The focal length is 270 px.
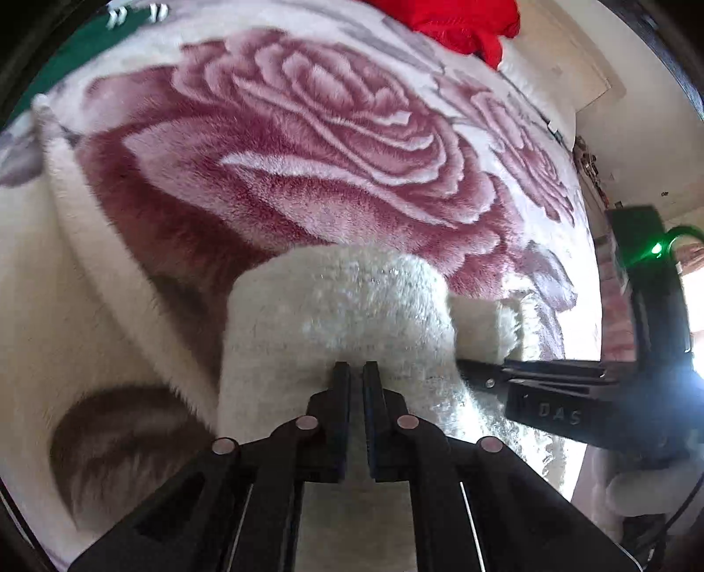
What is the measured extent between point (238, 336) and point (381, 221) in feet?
0.472

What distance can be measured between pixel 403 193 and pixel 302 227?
4.22 inches

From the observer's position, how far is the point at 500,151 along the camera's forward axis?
0.359 m

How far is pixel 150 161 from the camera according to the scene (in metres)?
0.127

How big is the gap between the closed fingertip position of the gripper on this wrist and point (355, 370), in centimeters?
0.5

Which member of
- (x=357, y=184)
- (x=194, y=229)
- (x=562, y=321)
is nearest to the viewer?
(x=194, y=229)

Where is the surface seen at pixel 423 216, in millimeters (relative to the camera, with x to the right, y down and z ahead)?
(64, -76, 233)

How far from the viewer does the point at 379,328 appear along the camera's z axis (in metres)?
0.133

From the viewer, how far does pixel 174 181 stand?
0.445 ft

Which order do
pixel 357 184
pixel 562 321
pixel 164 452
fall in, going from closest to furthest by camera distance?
1. pixel 164 452
2. pixel 357 184
3. pixel 562 321

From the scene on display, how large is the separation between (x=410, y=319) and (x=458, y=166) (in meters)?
0.244

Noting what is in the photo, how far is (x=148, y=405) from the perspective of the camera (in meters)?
0.101

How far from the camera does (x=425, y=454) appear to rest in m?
0.065

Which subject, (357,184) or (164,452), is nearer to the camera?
(164,452)

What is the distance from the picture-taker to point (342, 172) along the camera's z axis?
202mm

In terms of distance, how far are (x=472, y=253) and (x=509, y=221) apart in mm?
115

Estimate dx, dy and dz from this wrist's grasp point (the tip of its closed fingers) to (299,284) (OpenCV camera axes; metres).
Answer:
(-0.028, -0.042, 0.002)

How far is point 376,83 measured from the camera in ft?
0.852

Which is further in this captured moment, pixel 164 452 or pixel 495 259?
pixel 495 259

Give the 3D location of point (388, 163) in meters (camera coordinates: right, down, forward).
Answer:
(0.032, -0.129, 0.230)

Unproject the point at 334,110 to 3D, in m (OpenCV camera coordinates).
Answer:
(-0.020, -0.186, 0.215)

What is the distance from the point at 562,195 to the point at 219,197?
2.360ft

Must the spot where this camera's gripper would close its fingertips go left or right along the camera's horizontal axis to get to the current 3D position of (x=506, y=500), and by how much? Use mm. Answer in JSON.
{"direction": "right", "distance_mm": 40}

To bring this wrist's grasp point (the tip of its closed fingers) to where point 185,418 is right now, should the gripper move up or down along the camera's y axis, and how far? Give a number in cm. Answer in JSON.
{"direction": "down", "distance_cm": 3.0}

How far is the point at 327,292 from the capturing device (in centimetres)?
13.3

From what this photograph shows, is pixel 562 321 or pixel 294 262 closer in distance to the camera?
pixel 294 262

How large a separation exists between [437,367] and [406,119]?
0.283 m
